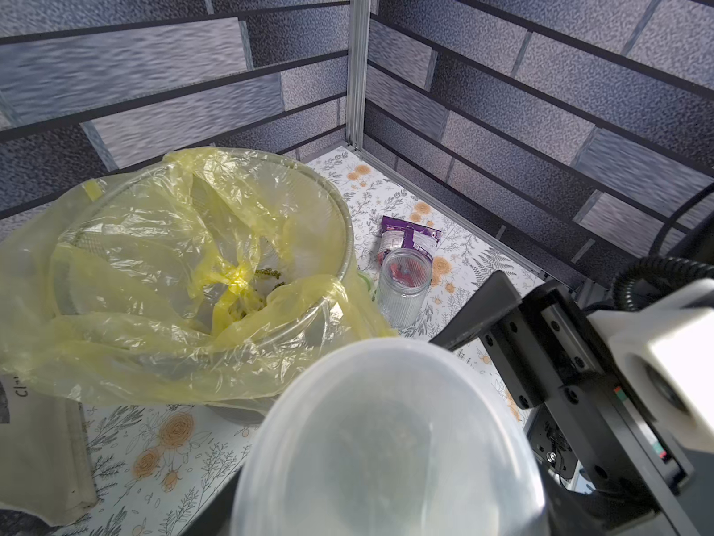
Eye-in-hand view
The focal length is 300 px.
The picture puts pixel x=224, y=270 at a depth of 14.9 in.
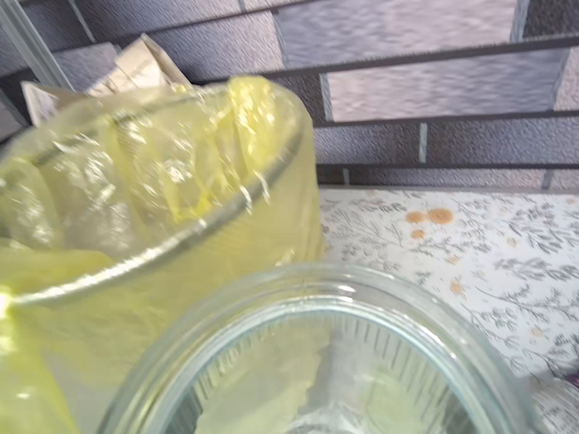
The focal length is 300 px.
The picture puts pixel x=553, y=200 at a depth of 17.7 in.
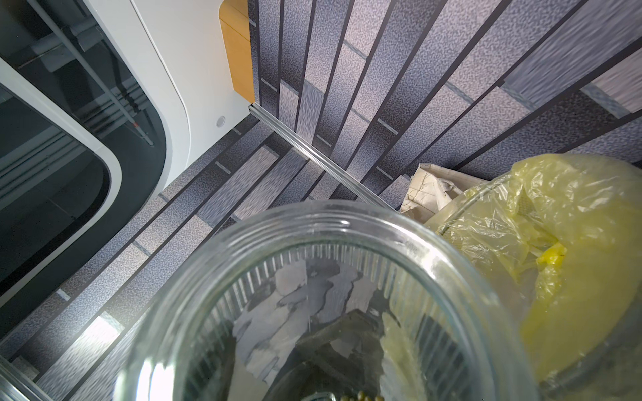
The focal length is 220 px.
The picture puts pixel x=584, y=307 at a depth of 5.4 in.
